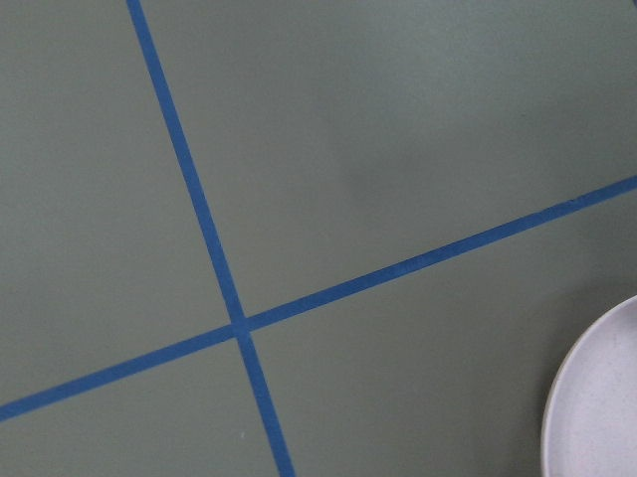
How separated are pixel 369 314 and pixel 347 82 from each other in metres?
0.177

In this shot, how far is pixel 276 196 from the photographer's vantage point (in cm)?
33.8

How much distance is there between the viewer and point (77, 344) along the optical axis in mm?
310

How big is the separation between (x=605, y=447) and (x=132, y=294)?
1.132ft

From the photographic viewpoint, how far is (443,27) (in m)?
0.372

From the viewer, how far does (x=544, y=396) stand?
1.071 ft

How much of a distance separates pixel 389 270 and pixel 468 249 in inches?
2.41

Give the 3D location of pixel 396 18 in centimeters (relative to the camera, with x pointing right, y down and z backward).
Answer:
(6.2, -17.9, -37.1)

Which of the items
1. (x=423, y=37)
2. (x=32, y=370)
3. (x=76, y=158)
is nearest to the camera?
(x=32, y=370)

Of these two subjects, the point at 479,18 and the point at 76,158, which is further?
the point at 479,18

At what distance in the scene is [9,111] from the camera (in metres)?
0.335

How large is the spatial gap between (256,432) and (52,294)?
6.58 inches

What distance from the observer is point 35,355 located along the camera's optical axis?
30.7cm

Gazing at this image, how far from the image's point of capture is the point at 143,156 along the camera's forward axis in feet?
1.102

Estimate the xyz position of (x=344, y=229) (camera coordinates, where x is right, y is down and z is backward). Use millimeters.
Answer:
(19, -9, -337)

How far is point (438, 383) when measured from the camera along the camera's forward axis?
323mm

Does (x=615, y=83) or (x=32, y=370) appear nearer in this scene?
(x=32, y=370)

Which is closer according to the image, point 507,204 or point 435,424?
point 435,424

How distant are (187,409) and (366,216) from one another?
18.2cm

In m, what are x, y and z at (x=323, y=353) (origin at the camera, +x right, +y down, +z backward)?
(0.003, 0.078, -0.321)

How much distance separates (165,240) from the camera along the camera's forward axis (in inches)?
12.85

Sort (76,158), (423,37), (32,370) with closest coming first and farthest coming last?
(32,370)
(76,158)
(423,37)

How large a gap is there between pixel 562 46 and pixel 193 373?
0.383 metres
